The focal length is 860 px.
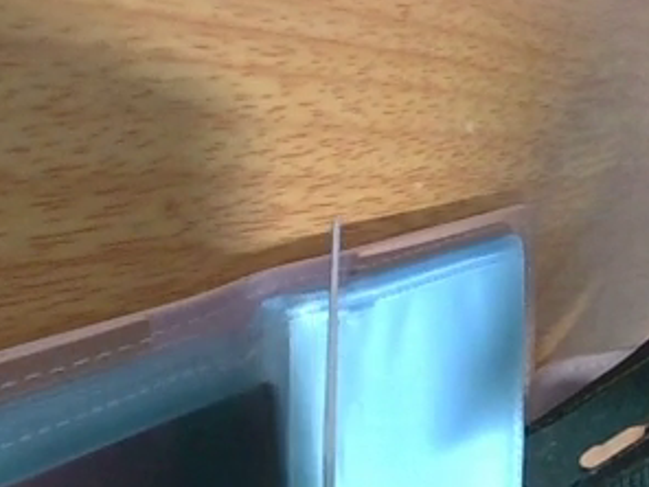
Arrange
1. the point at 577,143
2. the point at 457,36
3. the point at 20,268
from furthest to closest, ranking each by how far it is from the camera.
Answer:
1. the point at 577,143
2. the point at 457,36
3. the point at 20,268

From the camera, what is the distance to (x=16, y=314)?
0.317 ft

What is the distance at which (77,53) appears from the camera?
0.100 meters

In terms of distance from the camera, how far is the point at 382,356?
13.5 centimetres

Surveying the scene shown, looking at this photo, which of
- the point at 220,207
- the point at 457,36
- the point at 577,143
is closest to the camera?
the point at 220,207

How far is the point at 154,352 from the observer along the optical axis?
0.107m

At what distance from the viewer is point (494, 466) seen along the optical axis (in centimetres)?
16.3

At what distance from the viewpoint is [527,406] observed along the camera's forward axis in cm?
18.6

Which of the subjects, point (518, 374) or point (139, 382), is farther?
point (518, 374)

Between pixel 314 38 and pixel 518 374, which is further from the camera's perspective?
pixel 518 374

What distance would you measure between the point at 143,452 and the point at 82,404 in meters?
0.010

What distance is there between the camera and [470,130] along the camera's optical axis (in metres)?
0.162

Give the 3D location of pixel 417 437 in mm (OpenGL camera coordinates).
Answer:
(16, -33, -144)

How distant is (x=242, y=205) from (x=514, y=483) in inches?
3.45

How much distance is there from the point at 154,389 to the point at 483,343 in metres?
0.074

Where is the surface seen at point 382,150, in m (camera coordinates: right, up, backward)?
(0.010, 0.015, -0.143)

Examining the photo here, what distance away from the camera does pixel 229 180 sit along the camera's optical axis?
0.118 meters

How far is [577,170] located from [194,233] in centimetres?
11.2

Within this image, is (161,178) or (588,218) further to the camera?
(588,218)

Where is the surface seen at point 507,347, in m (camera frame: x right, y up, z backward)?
(0.035, -0.020, -0.163)

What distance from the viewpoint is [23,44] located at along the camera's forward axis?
9.4 centimetres

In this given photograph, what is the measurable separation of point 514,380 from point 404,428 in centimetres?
3.4

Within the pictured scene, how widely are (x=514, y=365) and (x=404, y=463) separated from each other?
0.035 m
